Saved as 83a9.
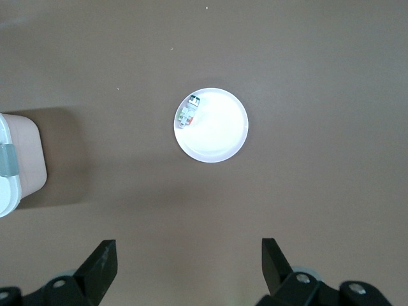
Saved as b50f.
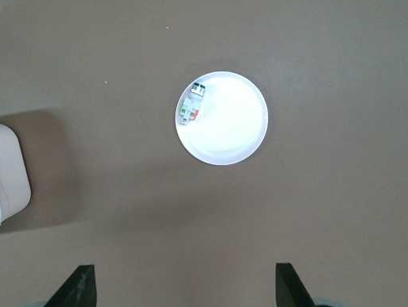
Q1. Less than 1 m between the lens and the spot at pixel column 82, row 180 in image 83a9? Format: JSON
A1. {"estimate": true}

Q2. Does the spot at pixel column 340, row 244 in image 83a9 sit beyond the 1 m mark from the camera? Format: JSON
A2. {"estimate": false}

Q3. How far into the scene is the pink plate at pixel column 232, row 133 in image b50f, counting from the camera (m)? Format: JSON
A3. {"estimate_m": 0.623}

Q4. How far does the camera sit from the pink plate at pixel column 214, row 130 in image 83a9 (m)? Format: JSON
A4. {"estimate_m": 0.626}

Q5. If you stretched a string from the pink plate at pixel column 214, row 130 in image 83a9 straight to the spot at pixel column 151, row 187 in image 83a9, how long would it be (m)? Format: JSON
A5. {"estimate_m": 0.223}

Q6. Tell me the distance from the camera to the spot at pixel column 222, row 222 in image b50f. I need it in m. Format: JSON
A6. {"estimate_m": 0.652}

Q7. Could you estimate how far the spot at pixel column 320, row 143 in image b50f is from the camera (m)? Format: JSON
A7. {"estimate_m": 0.613}

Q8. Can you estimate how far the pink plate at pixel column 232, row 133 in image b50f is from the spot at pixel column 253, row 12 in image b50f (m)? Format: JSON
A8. {"estimate_m": 0.238}

